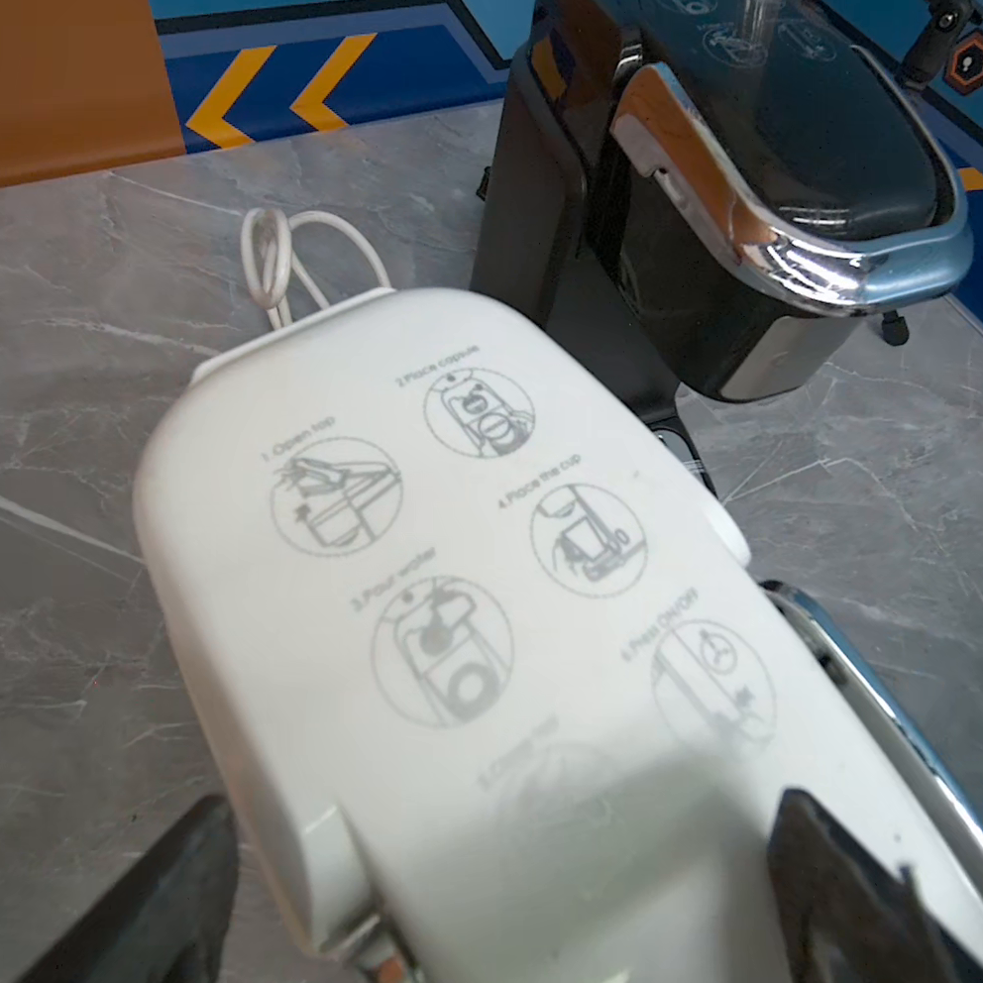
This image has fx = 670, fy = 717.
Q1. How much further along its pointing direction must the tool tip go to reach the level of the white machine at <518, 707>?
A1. I'd say 12 mm.

